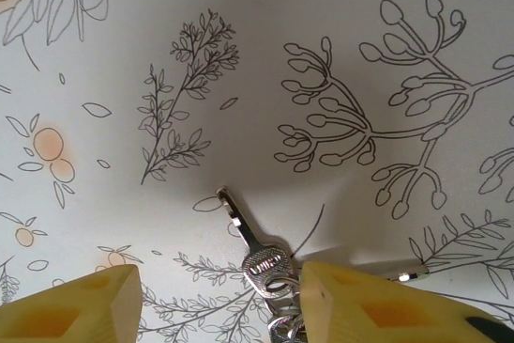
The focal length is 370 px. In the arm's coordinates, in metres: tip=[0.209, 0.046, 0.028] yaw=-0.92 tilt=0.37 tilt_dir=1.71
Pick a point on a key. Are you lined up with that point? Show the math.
Key: pixel (261, 260)
Spot straight below the gripper: (240, 241)
Error right in the picture ~ 0.007 m
Error up in the picture ~ -0.005 m
Picture right, in the arm's axes = (cos(yaw), sin(yaw)) = (cos(-0.92), sin(-0.92)) = (0.606, -0.796)
Picture up, in the arm's axes = (-sin(yaw), cos(yaw)) = (0.796, 0.606)
Move = error right * picture right + error up * picture up = 0.007 * (0.606, -0.796) + (-0.005) * (0.796, 0.606) = (0.000, -0.009) m
Target = tip + move = (0.209, 0.046) + (0.000, -0.009) = (0.209, 0.037) m
Distance to move = sqrt(0.000**2 + (-0.009)**2) = 0.009 m
Lined up (within 0.02 m)? 0.009 < 0.02, so yes
